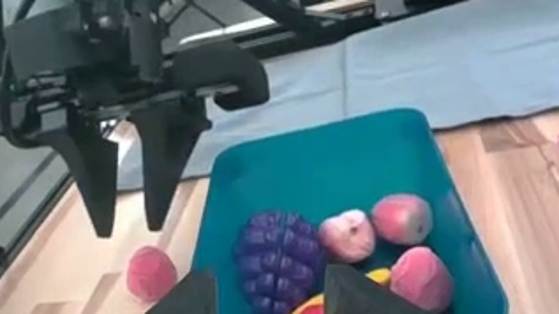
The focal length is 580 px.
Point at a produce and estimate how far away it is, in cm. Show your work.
Pixel: (279, 253)
Edge pixels: (245, 295), (311, 225)
Size in pixels = √((311 - 245)² + (295 - 225)²) = 96 px
True size ≈ 5.2 cm
Distance from the camera = focal length · true size / size in pixels = 580 · 5.2 / 96 = 31.4 cm
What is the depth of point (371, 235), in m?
0.322
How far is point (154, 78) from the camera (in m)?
0.339
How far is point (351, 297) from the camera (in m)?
0.089
